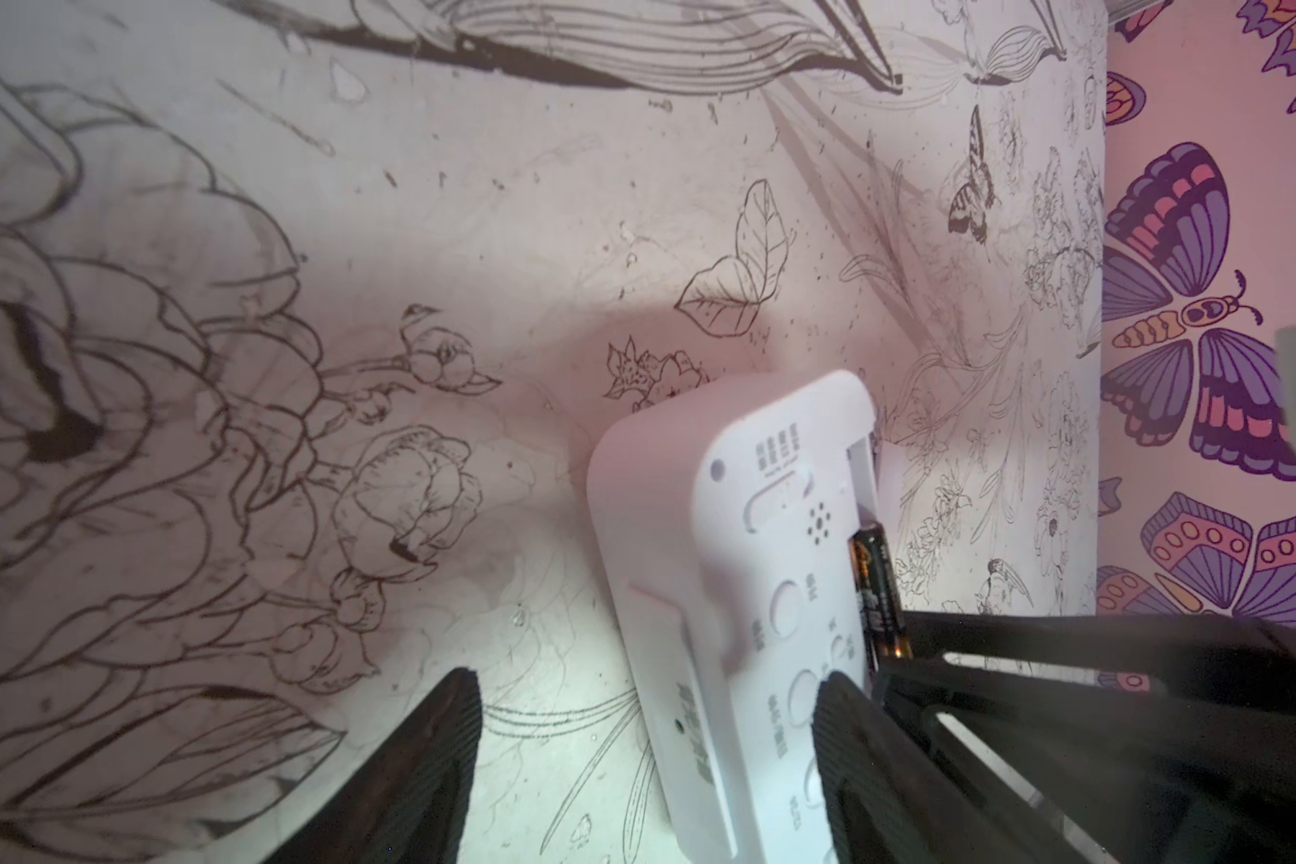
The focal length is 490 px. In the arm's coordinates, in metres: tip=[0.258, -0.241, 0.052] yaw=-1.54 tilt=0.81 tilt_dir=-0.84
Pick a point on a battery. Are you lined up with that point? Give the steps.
Battery: at (878, 601)
Spot straight below the gripper: (550, 631)
Offset right in the image: about 0.075 m
Offset up in the image: about 0.005 m
Image right, in the arm's axes = (cos(yaw), sin(yaw)) = (cos(-1.54), sin(-1.54)) = (0.031, -1.000)
Image up, in the arm's axes = (-sin(yaw), cos(yaw)) = (1.000, 0.031)
Move = offset right * image right + offset up * image up = 0.075 * (0.031, -1.000) + 0.005 * (1.000, 0.031) = (0.007, -0.075) m
New position = tip + move = (0.258, -0.241) + (0.007, -0.075) = (0.265, -0.316) m
Length of the move = sqrt(0.007^2 + (-0.075)^2) = 0.075 m
Lined up (within 0.02 m)? 0.075 >= 0.02, so no
